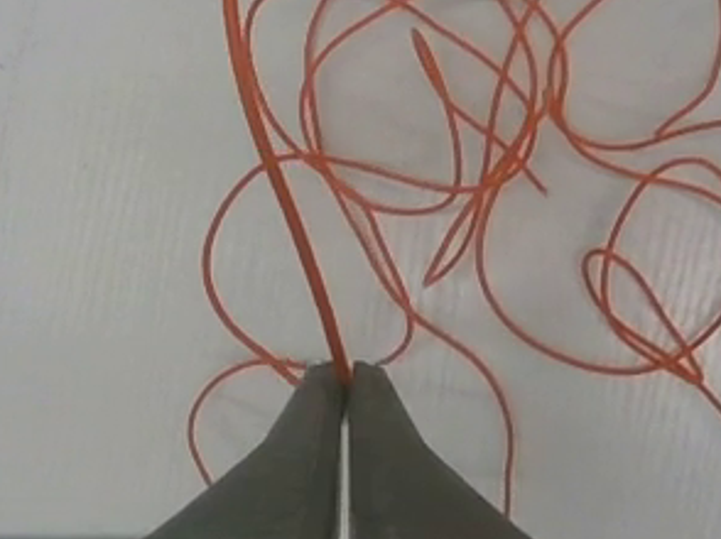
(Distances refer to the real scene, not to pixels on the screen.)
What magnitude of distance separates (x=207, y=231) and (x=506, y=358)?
10.7cm

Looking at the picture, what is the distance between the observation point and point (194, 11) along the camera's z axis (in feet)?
1.05

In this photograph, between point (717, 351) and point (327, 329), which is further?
point (327, 329)

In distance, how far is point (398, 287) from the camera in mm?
306

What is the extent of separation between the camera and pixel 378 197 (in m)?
0.31

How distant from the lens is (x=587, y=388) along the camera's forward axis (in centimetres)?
29.4

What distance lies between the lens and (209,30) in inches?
12.59

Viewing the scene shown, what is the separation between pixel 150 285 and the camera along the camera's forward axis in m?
0.32

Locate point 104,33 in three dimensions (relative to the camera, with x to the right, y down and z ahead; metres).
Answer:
(-0.088, -0.081, 0.328)

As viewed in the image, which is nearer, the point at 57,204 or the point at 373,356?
the point at 373,356

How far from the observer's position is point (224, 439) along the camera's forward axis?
319 millimetres

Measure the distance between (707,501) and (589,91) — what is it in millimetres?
129

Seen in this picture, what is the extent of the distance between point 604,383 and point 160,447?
0.486 ft

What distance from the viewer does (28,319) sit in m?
0.33

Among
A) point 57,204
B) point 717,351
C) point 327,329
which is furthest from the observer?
point 57,204

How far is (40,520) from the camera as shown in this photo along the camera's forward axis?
1.096 ft

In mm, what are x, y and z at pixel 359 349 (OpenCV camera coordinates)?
(0, 26, 309)

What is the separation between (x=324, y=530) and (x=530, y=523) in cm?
22.5

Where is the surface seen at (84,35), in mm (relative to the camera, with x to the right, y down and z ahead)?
(-95, -81, 329)

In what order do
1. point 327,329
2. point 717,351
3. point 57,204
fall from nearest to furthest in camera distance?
1. point 717,351
2. point 327,329
3. point 57,204

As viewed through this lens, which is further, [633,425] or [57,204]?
[57,204]

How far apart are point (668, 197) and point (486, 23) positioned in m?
0.08

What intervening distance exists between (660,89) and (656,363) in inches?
3.26
